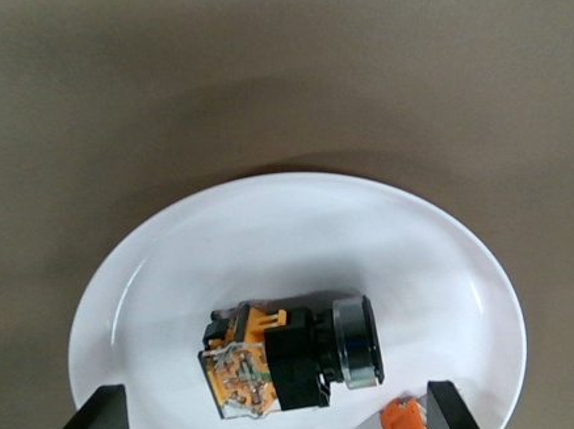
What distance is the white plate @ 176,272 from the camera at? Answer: 0.205 metres
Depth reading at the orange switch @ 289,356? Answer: 0.189 metres
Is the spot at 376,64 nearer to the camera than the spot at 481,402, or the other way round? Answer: The spot at 376,64
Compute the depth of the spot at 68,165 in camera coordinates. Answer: 0.191 metres
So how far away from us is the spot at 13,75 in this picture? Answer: 0.177 metres
